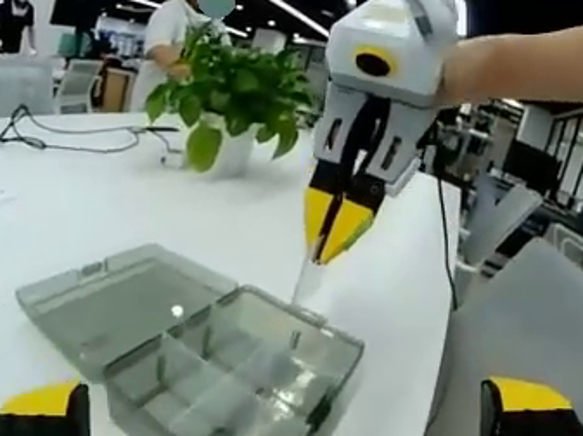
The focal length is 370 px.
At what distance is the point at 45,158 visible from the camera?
58.1 cm

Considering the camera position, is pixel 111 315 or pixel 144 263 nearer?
pixel 111 315

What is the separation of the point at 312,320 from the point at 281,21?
5.83m

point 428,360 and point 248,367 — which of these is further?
point 428,360

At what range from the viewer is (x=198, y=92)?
2.152 feet

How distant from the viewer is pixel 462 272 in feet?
3.66

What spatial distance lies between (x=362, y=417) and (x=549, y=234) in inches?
101.89

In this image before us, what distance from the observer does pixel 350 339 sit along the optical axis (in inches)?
10.61

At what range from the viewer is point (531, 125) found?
4.82 metres

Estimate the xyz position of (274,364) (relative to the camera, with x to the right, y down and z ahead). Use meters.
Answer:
(-0.014, 0.121, 0.284)

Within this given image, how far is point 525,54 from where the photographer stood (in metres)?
0.24

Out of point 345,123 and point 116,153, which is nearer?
point 345,123

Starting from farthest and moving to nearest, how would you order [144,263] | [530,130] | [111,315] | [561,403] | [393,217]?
[530,130] > [393,217] > [144,263] > [111,315] > [561,403]

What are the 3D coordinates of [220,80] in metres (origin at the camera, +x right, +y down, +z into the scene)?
(-0.134, -0.263, 0.652)

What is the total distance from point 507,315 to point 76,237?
490 millimetres

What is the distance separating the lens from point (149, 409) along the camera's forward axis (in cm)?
20.5

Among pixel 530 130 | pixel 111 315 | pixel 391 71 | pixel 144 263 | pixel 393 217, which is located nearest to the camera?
pixel 391 71

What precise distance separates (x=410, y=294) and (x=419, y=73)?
346mm

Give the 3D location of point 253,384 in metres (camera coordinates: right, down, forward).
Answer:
(-0.029, 0.128, 0.258)

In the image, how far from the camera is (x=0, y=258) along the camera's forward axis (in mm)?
286

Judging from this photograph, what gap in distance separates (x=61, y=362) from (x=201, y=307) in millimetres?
127

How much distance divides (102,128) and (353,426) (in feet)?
3.17

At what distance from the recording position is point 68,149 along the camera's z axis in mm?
663
